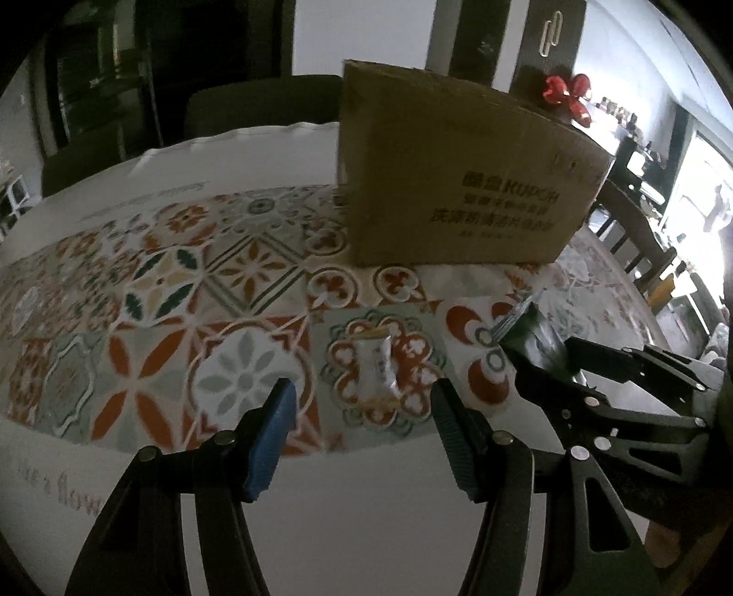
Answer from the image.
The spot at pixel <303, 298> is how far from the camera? 206mm.
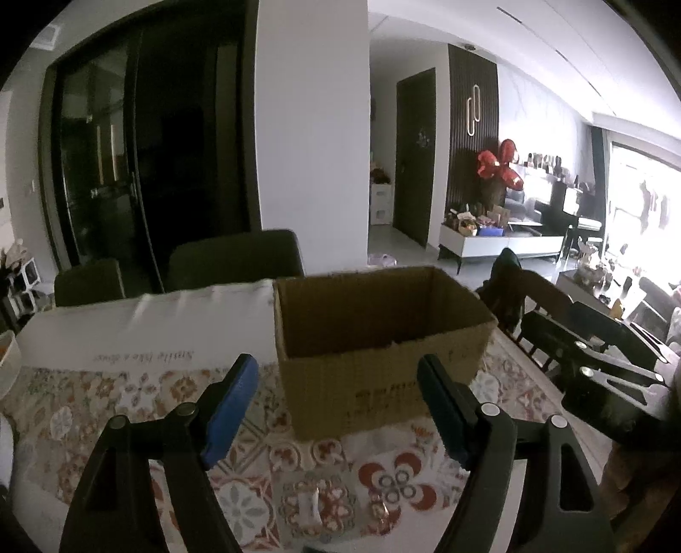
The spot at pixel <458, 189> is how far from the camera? 2275mm.
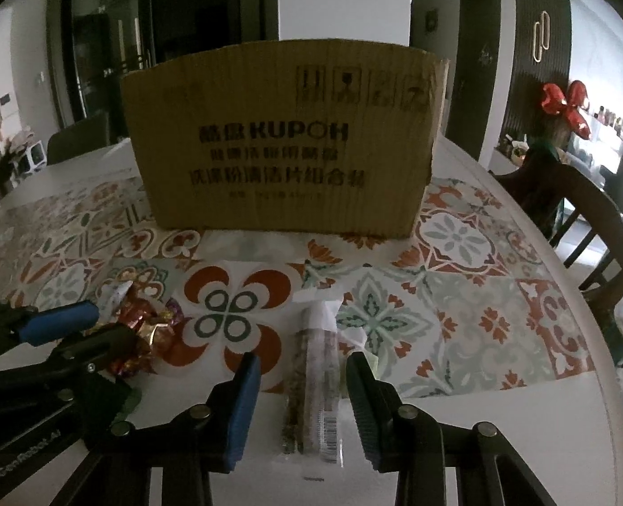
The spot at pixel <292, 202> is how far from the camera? 208mm.
